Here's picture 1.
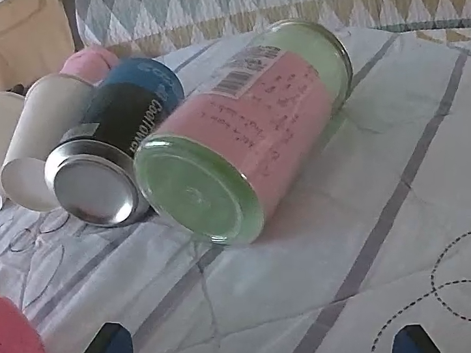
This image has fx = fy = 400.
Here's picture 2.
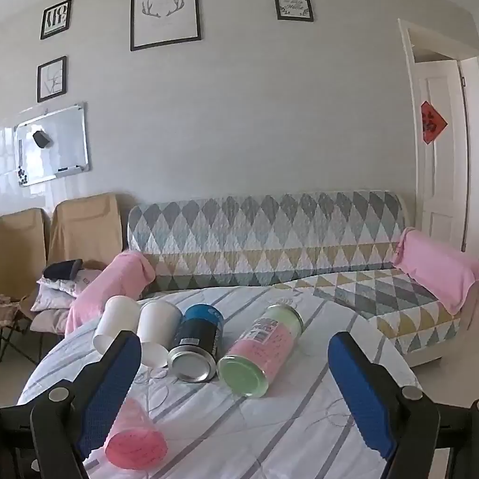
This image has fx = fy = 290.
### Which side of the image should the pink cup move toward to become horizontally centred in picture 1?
right

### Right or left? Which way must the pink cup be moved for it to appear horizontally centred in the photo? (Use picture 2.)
right

